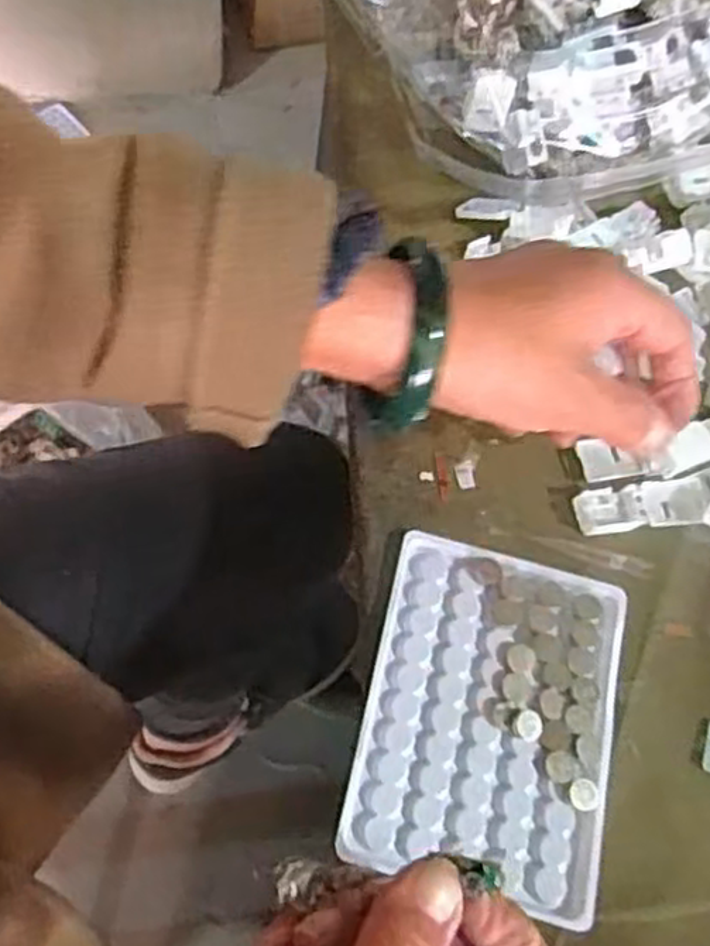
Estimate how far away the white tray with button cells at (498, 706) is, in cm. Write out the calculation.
Edges: (608, 583), (532, 918)
Real size ≈ 13.2 cm
Apparent size = √((608 - 532)² + (918 - 583)²) = 344 px
Focal length ≈ 930 px
Depth = focal length · real size / apparent size = 930 · 13.2 / 344 = 35.7 cm
